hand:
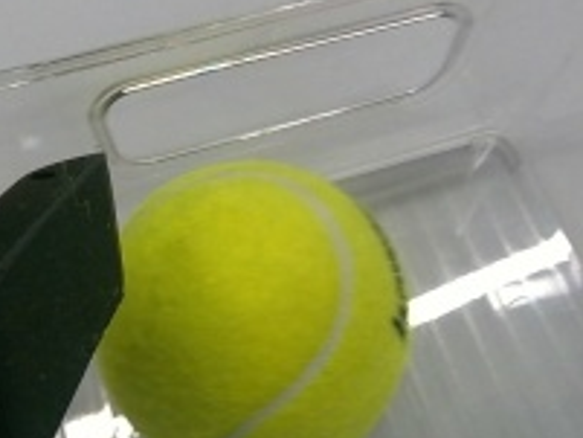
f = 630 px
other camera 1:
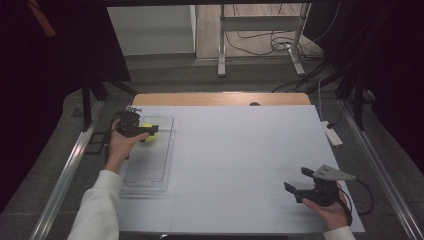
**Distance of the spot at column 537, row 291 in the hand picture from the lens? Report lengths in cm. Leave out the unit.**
16.9

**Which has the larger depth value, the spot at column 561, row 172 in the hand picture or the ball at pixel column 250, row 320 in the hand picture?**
spot at column 561, row 172 in the hand picture

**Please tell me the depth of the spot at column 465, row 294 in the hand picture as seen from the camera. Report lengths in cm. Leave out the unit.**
16.7

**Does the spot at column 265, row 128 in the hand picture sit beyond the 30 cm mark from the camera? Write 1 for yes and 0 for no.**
0

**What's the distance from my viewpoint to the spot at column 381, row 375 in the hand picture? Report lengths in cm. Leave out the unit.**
11.7

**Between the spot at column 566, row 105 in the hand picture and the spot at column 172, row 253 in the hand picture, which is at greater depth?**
spot at column 566, row 105 in the hand picture

